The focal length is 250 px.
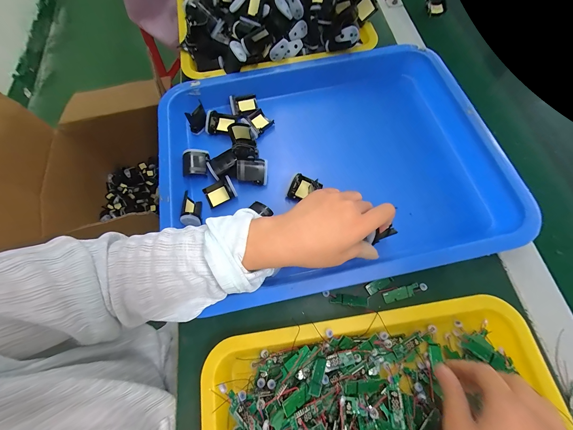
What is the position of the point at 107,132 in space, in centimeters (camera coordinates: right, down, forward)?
(-65.4, -30.2, 90.3)

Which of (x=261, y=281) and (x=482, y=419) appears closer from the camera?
(x=482, y=419)

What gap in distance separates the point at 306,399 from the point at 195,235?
0.183m

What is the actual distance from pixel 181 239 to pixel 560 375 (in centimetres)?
41.0

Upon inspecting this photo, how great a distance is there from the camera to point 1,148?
2.307 feet

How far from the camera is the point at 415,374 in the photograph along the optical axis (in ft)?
0.850

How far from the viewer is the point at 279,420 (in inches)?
8.66

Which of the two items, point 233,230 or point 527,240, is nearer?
point 233,230

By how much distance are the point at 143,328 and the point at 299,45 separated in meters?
0.489

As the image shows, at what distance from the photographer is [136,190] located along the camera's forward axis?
3.460 ft

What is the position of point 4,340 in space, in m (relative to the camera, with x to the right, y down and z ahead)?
(-0.191, 0.085, 0.167)

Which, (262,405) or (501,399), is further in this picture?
(262,405)

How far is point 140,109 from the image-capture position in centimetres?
86.6

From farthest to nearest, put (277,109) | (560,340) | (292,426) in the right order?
(277,109)
(560,340)
(292,426)

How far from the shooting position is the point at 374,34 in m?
0.418

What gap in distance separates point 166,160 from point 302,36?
301mm

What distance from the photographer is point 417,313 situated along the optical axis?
259 millimetres

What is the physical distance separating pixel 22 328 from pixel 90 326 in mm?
48

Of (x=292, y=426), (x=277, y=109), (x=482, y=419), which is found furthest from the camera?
(x=277, y=109)

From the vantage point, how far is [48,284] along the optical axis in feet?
0.633

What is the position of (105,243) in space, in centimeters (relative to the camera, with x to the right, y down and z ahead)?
(-17.5, 2.8, 23.8)

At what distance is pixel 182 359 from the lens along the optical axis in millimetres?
279

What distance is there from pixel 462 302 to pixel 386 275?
3.27 inches
